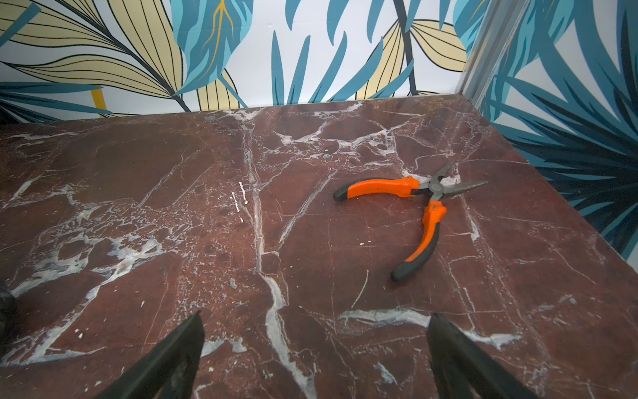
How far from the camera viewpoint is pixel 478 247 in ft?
0.686

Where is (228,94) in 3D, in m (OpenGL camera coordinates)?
(-0.159, 0.176, -0.418)

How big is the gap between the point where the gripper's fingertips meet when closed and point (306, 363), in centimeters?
8.8

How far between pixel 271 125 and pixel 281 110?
0.150ft

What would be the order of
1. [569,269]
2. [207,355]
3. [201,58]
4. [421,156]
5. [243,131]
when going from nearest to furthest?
[207,355] → [569,269] → [421,156] → [243,131] → [201,58]

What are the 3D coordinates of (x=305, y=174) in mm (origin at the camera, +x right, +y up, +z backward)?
(-10, 26, -282)

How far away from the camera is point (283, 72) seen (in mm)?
398

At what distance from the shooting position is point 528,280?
0.188 meters

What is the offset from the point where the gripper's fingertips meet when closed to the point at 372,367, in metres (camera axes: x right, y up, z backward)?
(0.040, -0.060, -0.061)

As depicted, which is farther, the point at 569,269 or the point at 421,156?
the point at 421,156

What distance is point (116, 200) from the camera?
26.8 centimetres

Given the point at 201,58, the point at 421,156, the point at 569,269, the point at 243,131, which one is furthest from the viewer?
the point at 201,58

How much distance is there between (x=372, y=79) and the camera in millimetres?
410

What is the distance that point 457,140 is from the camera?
0.311m

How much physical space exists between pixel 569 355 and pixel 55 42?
2.297 ft

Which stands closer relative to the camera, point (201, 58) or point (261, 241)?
point (261, 241)

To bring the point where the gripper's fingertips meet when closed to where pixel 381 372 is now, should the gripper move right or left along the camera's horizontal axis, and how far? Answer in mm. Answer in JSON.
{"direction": "right", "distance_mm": 47}

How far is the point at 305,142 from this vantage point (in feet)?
1.060

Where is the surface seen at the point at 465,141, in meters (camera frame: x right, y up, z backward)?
(0.209, 0.070, -0.308)

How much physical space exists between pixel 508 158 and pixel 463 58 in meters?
0.213

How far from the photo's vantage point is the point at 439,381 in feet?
0.285

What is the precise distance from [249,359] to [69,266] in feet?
0.663

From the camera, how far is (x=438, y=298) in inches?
7.18

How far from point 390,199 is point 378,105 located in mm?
198

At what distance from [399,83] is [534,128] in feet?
0.691

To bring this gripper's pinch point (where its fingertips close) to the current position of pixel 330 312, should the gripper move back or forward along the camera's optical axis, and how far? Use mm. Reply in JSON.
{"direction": "forward", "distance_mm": 84}

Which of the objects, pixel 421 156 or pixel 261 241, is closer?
pixel 261 241
